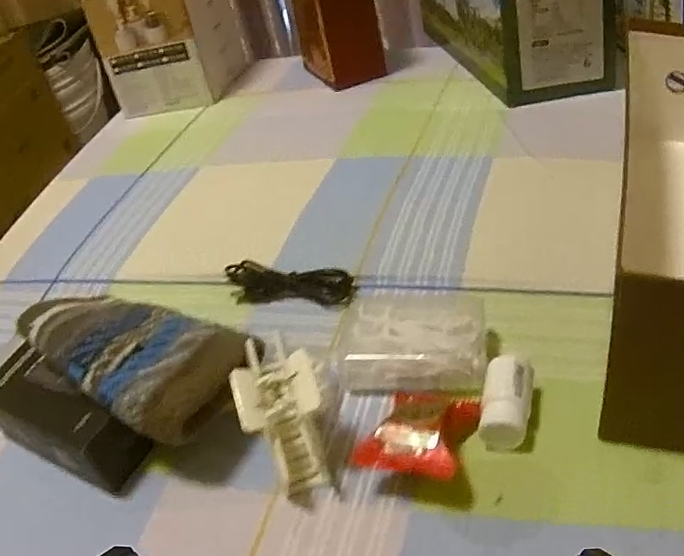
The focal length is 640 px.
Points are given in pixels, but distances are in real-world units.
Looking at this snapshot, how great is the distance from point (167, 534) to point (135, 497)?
37 mm

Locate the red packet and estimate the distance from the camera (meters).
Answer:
(411, 441), 0.307 meters

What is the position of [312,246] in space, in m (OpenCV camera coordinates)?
(-0.022, -0.024, 0.503)

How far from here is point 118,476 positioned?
0.350m

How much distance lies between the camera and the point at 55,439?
1.119ft

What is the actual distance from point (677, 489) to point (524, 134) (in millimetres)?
377

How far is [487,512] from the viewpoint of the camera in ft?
0.985

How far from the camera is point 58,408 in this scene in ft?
1.172

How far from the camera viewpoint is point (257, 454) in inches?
14.07

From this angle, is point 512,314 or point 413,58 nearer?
point 512,314

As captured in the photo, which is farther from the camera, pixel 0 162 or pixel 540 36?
pixel 0 162

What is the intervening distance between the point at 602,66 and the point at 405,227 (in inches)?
11.89

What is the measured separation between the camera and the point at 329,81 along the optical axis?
723mm

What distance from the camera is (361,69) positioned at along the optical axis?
2.353 feet

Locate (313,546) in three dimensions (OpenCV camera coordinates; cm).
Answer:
(-1.5, 13.3, 30.4)

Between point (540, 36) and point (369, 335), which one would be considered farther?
point (540, 36)

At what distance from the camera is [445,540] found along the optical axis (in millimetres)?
293

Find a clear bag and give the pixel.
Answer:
(416, 343)

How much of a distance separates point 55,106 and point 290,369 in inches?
56.79
